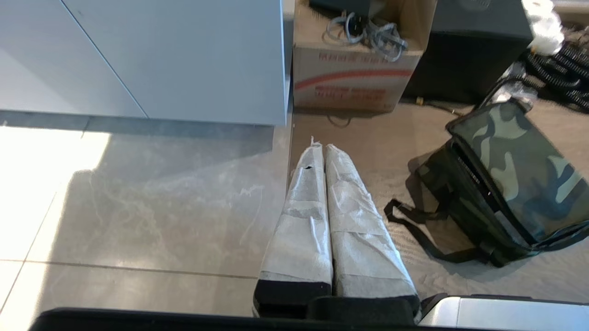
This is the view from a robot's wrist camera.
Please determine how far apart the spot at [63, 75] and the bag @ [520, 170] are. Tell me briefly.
The real-world distance between the spot at [63, 75] and the bag @ [520, 170] is approximately 99.3 centimeters.

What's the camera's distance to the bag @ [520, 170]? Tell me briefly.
The camera is separated from the bag @ [520, 170] by 62.1 centimeters.

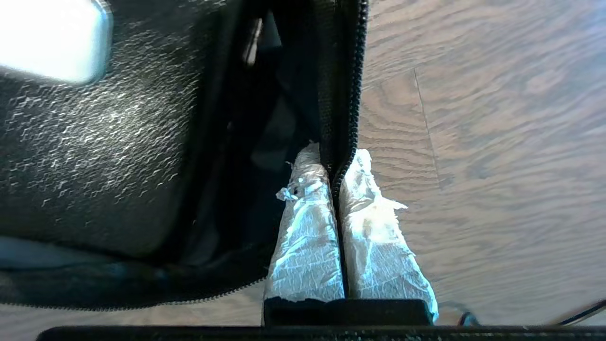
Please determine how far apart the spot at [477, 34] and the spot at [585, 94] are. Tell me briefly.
The real-world distance between the spot at [477, 34] and the spot at [585, 94] is approximately 13.2 centimeters.

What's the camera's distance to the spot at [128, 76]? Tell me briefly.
The camera is separated from the spot at [128, 76] by 20.6 centimeters.

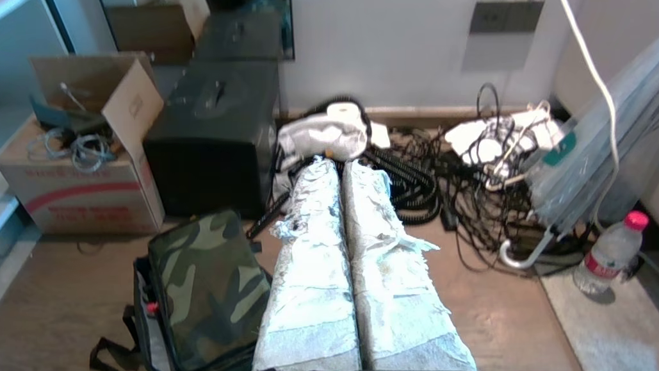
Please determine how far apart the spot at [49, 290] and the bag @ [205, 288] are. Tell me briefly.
The real-world distance between the spot at [49, 290] and the bag @ [205, 288] is approximately 45.2 centimeters.

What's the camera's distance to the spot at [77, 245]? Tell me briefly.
The camera is separated from the spot at [77, 245] by 96.9 centimeters.

